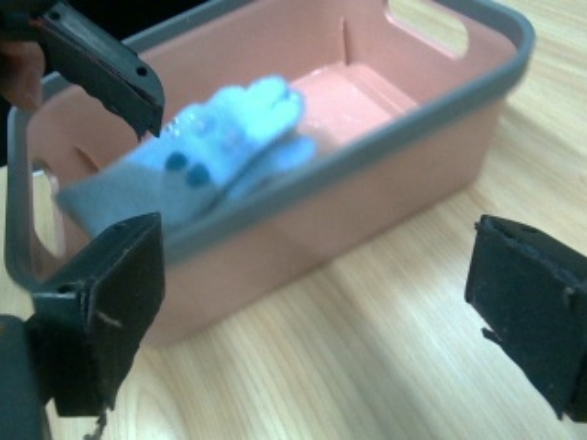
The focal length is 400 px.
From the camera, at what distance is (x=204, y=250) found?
0.163m

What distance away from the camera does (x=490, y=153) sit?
0.863 feet

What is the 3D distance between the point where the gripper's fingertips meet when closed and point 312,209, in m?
0.076

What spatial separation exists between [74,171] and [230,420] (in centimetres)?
20.2

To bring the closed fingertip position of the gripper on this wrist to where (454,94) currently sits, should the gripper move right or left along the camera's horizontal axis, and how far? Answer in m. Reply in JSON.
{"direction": "right", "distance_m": 0.065}

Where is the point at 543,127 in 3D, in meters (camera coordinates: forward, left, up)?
(0.267, -0.164, 0.061)

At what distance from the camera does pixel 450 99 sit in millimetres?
172

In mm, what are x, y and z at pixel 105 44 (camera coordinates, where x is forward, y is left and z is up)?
(110, 53, 49)

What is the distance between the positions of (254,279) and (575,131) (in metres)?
0.224

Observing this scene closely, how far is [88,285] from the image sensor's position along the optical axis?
0.205 feet

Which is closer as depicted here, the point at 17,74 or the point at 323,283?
the point at 17,74

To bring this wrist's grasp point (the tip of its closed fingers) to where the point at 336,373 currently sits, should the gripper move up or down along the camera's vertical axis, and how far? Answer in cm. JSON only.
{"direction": "down", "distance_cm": 6.7}

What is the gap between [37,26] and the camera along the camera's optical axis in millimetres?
110

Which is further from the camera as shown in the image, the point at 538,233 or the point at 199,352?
the point at 199,352

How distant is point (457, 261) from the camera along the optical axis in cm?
22.2

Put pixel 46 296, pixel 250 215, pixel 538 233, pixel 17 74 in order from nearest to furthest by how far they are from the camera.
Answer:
pixel 46 296 < pixel 538 233 < pixel 17 74 < pixel 250 215

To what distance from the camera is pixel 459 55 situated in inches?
9.41

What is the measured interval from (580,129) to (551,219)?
7.8cm

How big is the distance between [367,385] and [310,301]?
2.10 inches

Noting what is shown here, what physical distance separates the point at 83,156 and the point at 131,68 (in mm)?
216

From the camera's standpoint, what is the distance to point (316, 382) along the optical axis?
0.197m

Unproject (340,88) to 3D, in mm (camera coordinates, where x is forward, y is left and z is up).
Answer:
(327, -38, 107)

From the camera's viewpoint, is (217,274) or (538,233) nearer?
(538,233)

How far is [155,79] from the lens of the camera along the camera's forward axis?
0.113m

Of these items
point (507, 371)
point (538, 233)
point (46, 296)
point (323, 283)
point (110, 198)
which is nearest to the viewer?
point (46, 296)

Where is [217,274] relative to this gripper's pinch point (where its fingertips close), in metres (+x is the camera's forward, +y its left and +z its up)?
(0.076, 0.040, -0.017)

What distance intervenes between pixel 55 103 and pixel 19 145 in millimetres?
55
